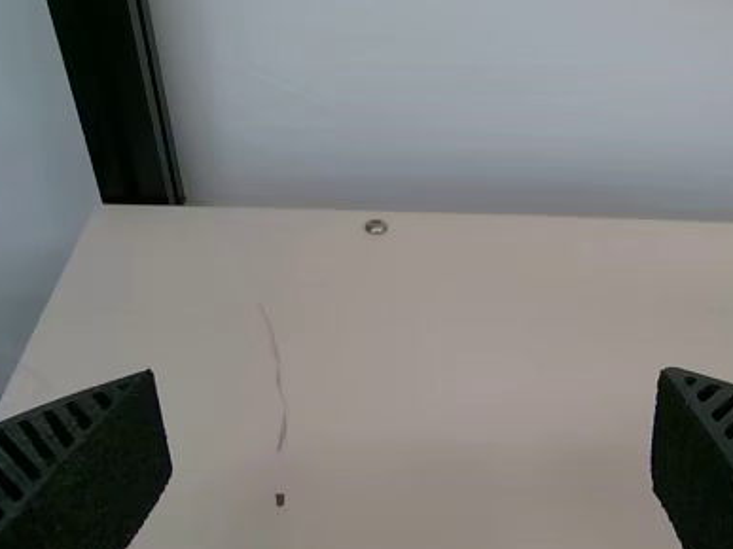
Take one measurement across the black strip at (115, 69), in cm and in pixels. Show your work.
Actual size ≈ 4.7 cm
Endpoints: (70, 79), (157, 61)
Apparent size = √((157 - 70)² + (79 - 61)²) = 89 px
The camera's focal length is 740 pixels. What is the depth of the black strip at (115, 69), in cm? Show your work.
Depth = focal length × actual size / apparent size = 740 × 4.7 / 89 = 39.1 cm
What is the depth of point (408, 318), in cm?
39.7
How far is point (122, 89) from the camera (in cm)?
40.8
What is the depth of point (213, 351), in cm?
36.7
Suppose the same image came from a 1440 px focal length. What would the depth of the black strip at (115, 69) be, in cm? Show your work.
Depth = focal length × actual size / apparent size = 1440 × 4.7 / 89 = 76.0 cm
